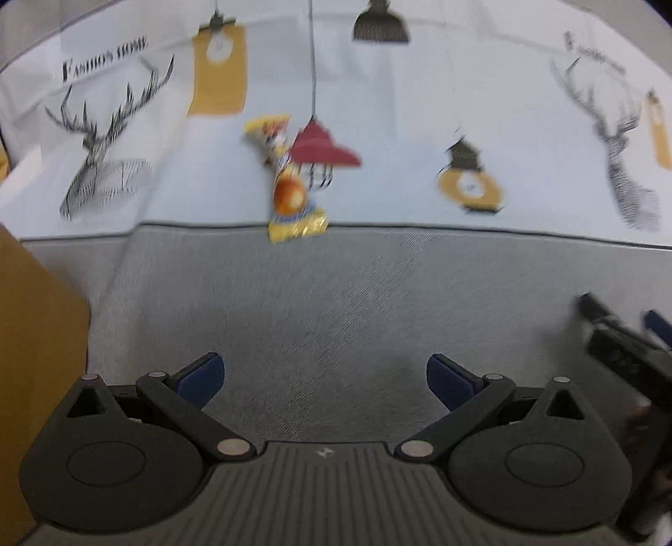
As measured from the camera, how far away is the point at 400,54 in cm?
22.5

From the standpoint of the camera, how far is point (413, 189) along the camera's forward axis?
22.4 centimetres

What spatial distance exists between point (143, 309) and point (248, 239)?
0.087 meters

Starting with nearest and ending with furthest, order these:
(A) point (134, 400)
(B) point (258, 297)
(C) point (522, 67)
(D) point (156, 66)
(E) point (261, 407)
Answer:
1. (A) point (134, 400)
2. (E) point (261, 407)
3. (B) point (258, 297)
4. (C) point (522, 67)
5. (D) point (156, 66)

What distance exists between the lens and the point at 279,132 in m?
0.208

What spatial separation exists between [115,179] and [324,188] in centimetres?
19.7

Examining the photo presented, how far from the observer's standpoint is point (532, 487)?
0.040m

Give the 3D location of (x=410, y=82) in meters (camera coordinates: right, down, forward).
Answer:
(0.074, -0.177, 0.232)

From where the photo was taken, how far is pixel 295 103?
24.6 cm

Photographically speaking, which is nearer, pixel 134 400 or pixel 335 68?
pixel 134 400

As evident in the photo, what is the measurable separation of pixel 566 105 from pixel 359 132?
232 millimetres

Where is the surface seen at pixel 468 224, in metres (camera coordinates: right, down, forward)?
(0.104, -0.041, 0.211)

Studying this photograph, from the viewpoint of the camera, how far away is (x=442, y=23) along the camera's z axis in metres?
0.208

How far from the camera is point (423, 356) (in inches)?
6.55

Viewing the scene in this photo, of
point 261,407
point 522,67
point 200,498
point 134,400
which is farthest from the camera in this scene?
point 522,67

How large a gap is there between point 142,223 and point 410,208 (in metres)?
0.206

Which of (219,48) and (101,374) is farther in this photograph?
(219,48)

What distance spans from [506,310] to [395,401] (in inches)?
3.74

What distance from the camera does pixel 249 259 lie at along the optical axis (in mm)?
197

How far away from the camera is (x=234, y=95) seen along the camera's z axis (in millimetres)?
249

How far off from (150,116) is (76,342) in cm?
23.3

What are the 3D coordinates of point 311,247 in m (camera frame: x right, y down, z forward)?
(-0.010, -0.021, 0.201)

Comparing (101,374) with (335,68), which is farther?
(335,68)
